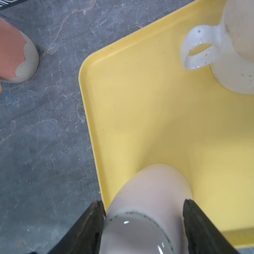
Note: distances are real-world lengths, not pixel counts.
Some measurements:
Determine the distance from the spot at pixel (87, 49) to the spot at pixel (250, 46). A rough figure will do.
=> 23cm.
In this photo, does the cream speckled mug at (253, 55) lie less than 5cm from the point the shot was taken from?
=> No.
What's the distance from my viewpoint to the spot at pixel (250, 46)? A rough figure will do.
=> 9cm.
